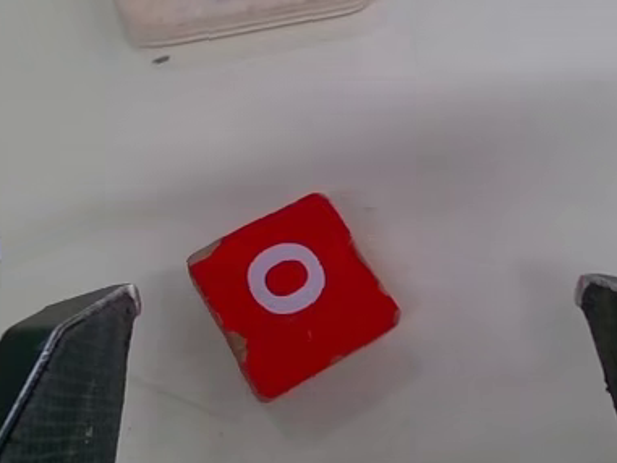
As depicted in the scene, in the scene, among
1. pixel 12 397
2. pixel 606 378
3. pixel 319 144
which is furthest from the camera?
pixel 319 144

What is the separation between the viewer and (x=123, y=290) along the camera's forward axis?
97mm

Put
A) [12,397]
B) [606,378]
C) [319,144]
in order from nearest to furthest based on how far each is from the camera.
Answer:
[12,397] → [606,378] → [319,144]

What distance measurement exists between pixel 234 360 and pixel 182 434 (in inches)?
0.64

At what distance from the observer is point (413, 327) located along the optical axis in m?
0.12

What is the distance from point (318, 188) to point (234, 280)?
0.097ft

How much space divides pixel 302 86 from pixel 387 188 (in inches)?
1.23

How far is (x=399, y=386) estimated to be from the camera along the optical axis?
0.12 meters

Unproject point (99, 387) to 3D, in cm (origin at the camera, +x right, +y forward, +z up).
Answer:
(-2.8, 8.3, -2.1)

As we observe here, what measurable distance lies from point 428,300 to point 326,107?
0.161 feet

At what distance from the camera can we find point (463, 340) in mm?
125

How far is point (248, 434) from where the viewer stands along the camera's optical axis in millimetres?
114

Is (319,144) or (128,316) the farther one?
(319,144)

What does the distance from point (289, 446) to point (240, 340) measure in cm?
2.1

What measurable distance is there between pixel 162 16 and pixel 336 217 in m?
0.06

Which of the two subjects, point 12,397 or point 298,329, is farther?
point 298,329

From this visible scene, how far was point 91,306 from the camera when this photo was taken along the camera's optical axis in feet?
0.28

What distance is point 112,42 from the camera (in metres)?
0.14

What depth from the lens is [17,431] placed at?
0.204ft

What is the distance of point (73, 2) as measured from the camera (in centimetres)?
14.6

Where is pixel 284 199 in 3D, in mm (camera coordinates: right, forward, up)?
(-5, 133, 6)

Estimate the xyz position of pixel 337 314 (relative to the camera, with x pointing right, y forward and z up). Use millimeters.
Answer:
(5, 117, -15)

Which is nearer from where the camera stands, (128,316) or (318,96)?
(128,316)
